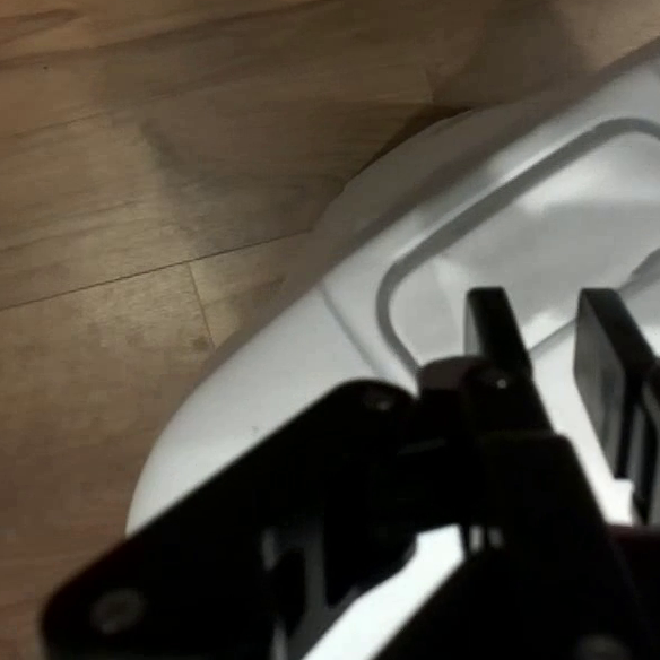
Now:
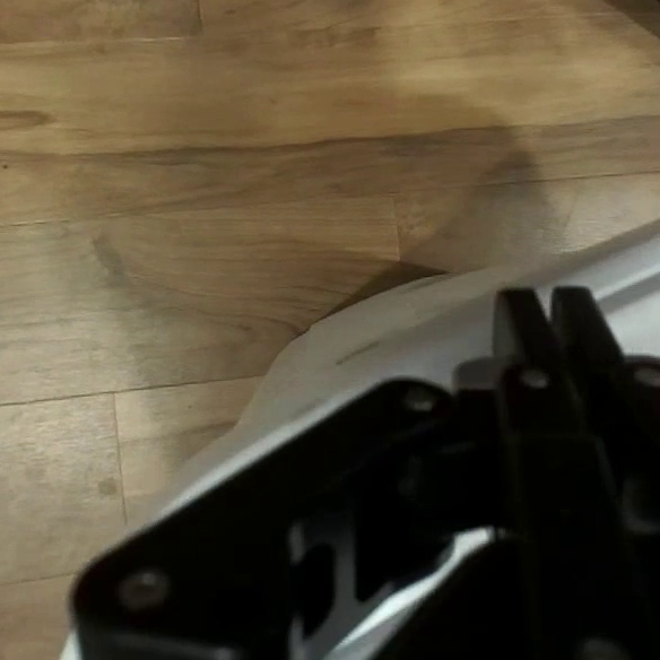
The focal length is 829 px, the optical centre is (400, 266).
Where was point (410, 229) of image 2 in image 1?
[438, 68]
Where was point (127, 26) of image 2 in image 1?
out of view
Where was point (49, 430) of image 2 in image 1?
[138, 302]
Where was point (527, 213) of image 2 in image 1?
[550, 33]
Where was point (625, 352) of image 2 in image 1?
moved
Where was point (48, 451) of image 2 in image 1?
[141, 321]
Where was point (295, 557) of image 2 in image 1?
on the gripper
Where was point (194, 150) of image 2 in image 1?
[217, 23]
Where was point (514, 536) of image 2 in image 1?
on the gripper
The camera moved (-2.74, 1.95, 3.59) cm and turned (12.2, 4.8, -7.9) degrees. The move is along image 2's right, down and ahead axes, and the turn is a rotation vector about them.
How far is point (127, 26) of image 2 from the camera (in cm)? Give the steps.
Same point in image 1: out of view, so can't triangulate
Estimated depth ~ 75.5 cm
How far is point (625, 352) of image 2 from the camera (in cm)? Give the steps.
Same point in image 1: it moved, so can't triangulate
Estimated depth ~ 13.9 cm
